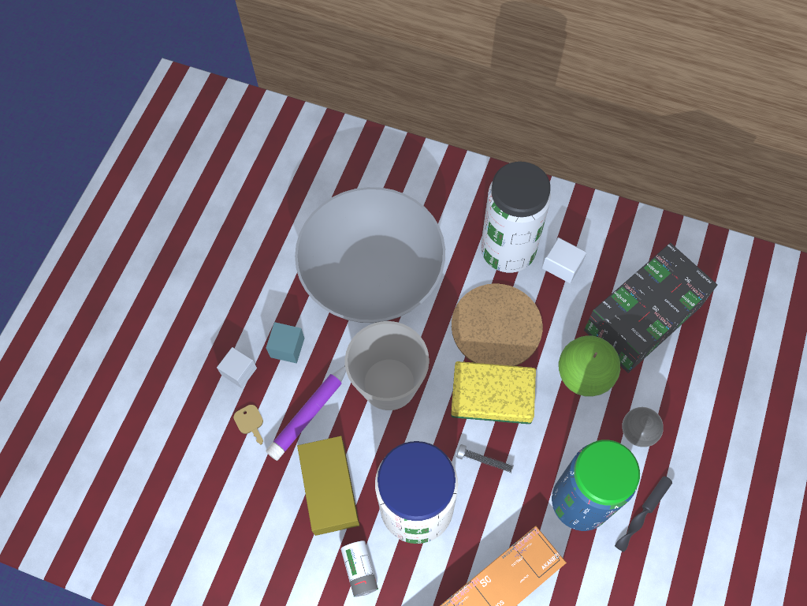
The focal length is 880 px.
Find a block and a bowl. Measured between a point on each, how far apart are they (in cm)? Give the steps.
Block: at (563, 259), depth ≈ 102.0 cm
Bowl: at (370, 255), depth ≈ 105.6 cm
Difference in the image plane ≈ 22.5 cm
Depth difference = 105.6 − 102.0 = 3.6 cm
Total distance = √(difference in the image plane² + depth difference²) = √(22.5² + 3.6²) = 22.8 cm
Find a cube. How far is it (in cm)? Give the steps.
Location: (236, 367)
Opposite edges: (223, 357), (249, 377)
Size in pixels = √((249 − 223)² + (377 − 357)²) = 33 px
Physical size ≈ 3.6 cm
Depth = focal length × physical size ÷ size in pixels = 880 × 3.6 ÷ 33 = 96.0 cm
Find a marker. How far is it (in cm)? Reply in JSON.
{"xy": [306, 414], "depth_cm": 96.6}
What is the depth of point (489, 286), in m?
1.037
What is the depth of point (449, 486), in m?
0.809
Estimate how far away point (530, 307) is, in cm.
102.6
